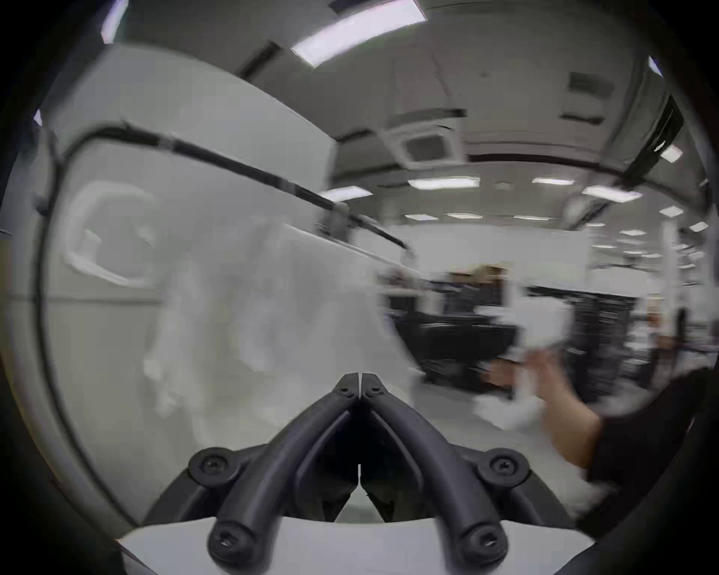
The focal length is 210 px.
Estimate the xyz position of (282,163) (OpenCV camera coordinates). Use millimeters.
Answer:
(-308, -502, 724)

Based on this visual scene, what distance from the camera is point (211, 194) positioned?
0.504 m

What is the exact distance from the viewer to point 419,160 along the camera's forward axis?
9.210 ft

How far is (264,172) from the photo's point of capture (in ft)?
1.007

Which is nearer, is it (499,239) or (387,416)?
(387,416)

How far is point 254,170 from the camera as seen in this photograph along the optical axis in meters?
0.289

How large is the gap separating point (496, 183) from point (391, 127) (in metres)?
1.869

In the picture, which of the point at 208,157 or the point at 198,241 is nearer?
the point at 208,157

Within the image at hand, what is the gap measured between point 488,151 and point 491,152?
0.134ft

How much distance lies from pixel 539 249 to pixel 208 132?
4.240 m

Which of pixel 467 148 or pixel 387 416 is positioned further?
pixel 467 148

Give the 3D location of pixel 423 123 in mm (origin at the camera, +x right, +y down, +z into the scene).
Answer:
(830, -2152, 2162)

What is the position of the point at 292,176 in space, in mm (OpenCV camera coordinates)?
(-282, -467, 784)

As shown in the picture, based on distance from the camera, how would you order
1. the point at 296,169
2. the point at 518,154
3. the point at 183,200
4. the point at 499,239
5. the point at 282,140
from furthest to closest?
1. the point at 499,239
2. the point at 518,154
3. the point at 296,169
4. the point at 282,140
5. the point at 183,200

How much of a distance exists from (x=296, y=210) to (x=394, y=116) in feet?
8.650

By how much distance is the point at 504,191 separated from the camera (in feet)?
8.925

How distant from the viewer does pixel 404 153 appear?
2783 millimetres

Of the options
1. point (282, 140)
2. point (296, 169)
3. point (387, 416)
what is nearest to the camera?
point (387, 416)

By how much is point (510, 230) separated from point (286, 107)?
407.9 cm

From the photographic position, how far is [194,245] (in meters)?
0.489

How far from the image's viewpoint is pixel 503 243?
3.352 meters

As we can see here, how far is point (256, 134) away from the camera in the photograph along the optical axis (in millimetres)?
584

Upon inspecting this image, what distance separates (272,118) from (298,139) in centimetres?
16.7
